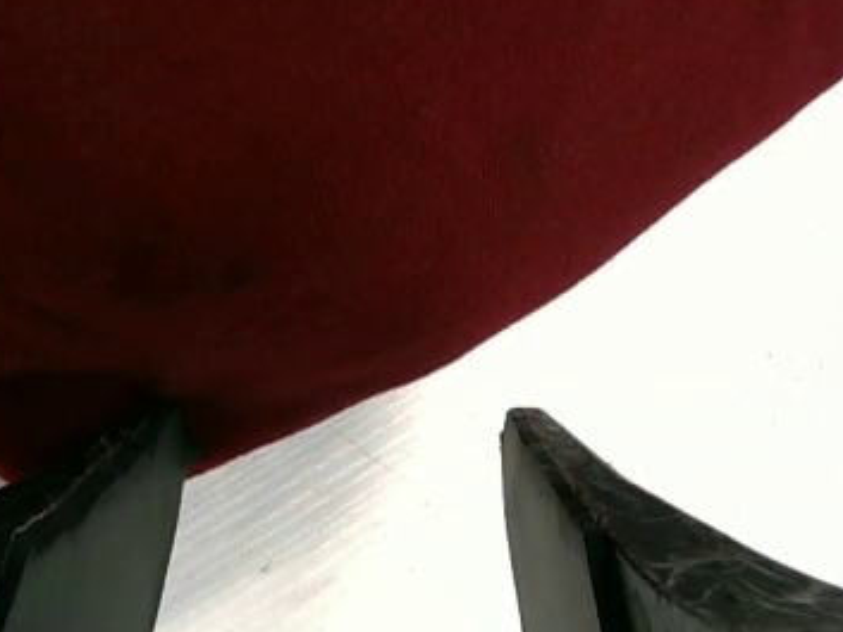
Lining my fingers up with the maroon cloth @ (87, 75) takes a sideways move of 2.9 cm to the left.
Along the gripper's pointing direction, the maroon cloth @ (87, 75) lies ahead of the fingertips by 1.4 cm.
